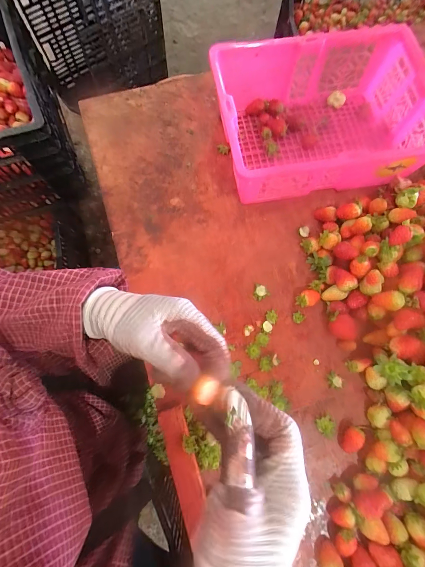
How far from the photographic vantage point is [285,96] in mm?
456

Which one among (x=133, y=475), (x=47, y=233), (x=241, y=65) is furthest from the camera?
(x=47, y=233)

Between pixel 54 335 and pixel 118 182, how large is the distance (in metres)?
0.258

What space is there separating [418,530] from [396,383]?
14.5cm

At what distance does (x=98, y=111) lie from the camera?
0.464m

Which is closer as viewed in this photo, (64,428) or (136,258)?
(64,428)

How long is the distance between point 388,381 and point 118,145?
0.495 metres

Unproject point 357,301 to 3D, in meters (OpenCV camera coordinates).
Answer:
(0.185, 0.023, 0.362)

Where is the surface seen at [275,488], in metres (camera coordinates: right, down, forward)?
(0.040, 0.130, 0.177)

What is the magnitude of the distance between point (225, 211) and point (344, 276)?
7.24 inches

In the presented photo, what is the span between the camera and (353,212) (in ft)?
1.242

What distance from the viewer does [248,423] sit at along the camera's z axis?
19.5 centimetres

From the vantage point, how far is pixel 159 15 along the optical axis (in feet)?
2.232

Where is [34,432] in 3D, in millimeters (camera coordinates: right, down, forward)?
(-168, 140, 262)

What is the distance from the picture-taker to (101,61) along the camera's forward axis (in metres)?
0.744

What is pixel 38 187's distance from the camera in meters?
0.614

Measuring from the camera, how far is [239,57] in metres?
0.382

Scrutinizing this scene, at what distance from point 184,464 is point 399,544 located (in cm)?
24.0

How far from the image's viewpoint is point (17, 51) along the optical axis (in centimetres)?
55.6

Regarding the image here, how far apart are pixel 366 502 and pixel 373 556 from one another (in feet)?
0.182

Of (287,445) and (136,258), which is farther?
(136,258)

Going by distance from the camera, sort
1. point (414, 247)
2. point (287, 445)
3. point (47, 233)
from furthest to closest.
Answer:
point (47, 233) > point (414, 247) > point (287, 445)

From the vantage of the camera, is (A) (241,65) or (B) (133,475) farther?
(B) (133,475)
